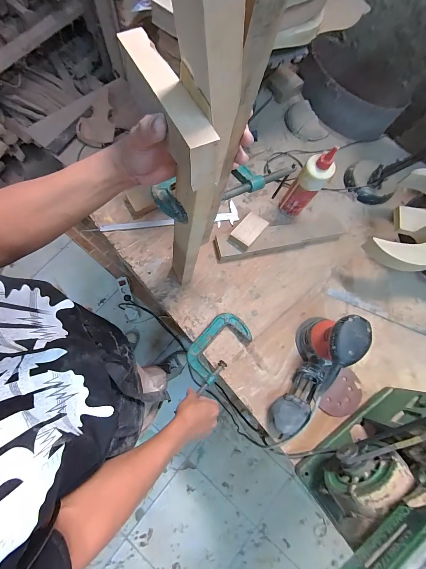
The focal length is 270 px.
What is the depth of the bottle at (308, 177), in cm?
67.1
